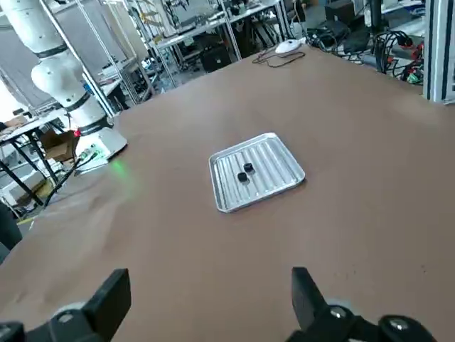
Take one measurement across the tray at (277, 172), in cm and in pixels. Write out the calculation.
Actual size ≈ 19.8 cm
Edges: (213, 186), (291, 155)
Apparent size = √((291 − 213)² + (186 − 155)²) = 84 px
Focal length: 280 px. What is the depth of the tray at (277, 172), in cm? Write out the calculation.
Depth = focal length × actual size / apparent size = 280 × 19.8 / 84 = 66.0 cm
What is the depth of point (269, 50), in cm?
158.3
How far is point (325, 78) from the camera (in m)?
0.978
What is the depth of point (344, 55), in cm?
110.5
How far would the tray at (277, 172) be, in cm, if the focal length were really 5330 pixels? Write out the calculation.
Depth = focal length × actual size / apparent size = 5330 × 19.8 / 84 = 1256.4 cm
